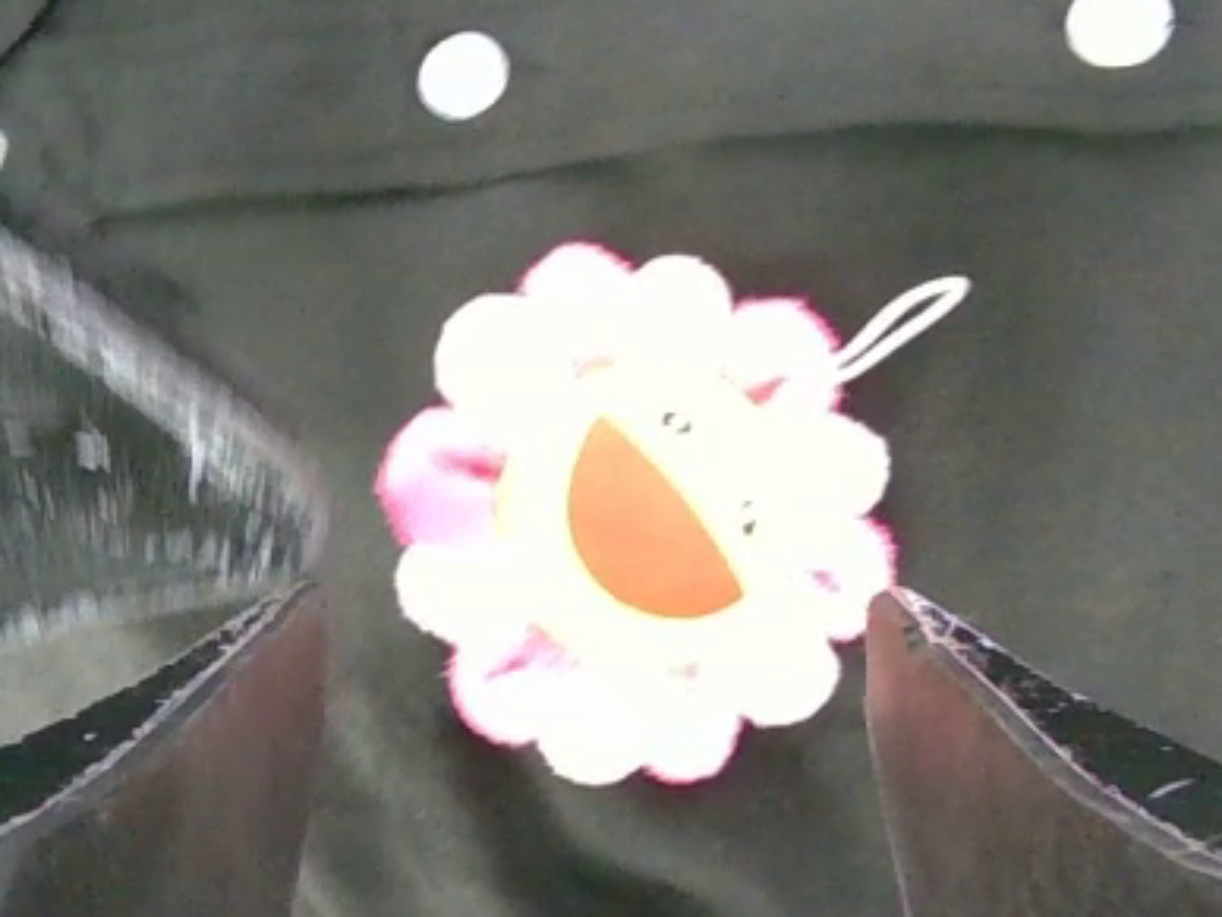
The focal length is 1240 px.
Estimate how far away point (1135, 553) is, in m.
0.172
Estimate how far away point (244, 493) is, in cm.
13.7
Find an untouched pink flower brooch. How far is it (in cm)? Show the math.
Pixel: (640, 518)
Opposite edges: (378, 497), (889, 541)
Size in pixels = √((889 - 378)² + (541 - 497)²) = 513 px
Physical size ≈ 6.9 cm
Distance from the camera = focal length · physical size / size in pixels = 1240 · 6.9 / 513 = 16.7 cm
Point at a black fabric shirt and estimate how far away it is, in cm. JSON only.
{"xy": [1154, 345], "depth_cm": 17.0}
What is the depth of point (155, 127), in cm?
19.0
